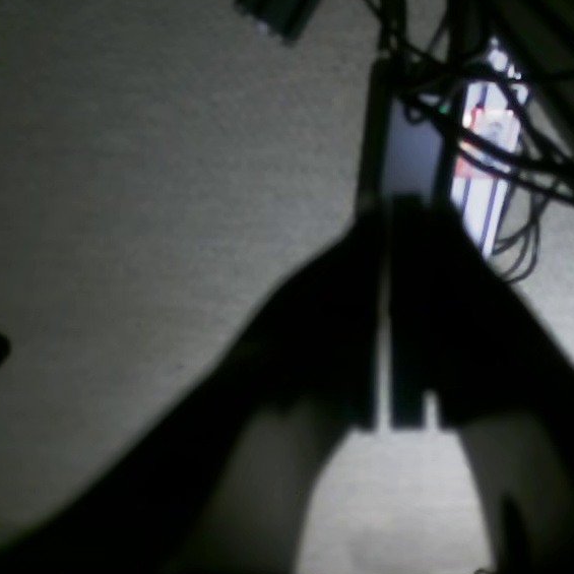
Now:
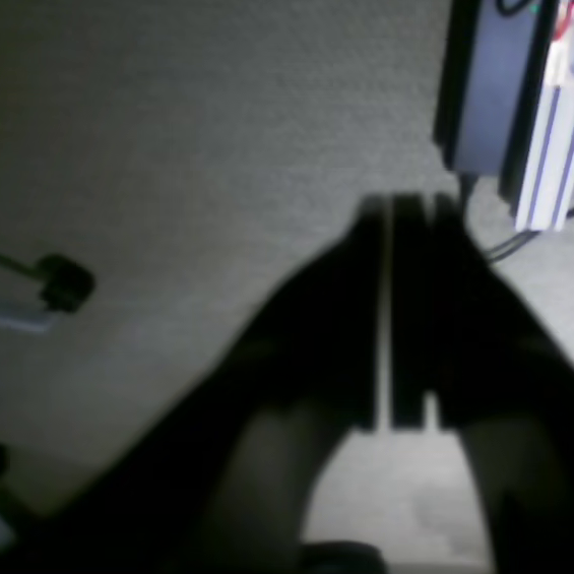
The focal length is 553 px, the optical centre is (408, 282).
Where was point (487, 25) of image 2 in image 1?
[400, 122]
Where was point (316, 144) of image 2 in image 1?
[239, 220]
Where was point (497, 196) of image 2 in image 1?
hidden
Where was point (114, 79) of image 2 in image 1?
[29, 156]
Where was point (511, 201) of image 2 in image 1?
hidden
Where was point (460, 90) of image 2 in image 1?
[378, 178]
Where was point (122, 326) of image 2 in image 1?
[43, 387]
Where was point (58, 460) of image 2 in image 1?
out of view
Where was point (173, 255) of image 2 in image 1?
[95, 320]
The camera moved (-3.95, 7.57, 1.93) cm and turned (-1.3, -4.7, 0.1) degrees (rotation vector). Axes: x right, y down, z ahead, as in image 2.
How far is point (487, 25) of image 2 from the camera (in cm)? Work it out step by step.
In image 1: (400, 122)
Lens distortion: small
Without the rotation = (400, 122) rotated by (1.3, 4.7, -0.1) degrees = (445, 108)
Shift in y = 108 − 25 = 83 px
Pixels from centre = 108 − 282 = -174 px
Depth = (focal length × move down − pixels from centre × move ahead) ÷ shift = (553 × 7.57 − (-174) × 1.93) ÷ 83 = (4186.21 − (-335.82)) ÷ 83 = 4522.03 ÷ 83 = 54.5 cm
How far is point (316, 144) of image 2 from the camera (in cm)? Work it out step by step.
In image 1: (239, 220)
Lens distortion: small
Without the rotation = (239, 220) rotated by (1.3, 4.7, -0.1) degrees = (287, 209)
Shift in y = 209 − 144 = 65 px
Pixels from centre = 209 − 282 = -73 px
Depth = (focal length × move down − pixels from centre × move ahead) ÷ shift = (553 × 7.57 − (-73) × 1.93) ÷ 65 = (4186.21 − (-140.89)) ÷ 65 = 4327.1 ÷ 65 = 66.6 cm
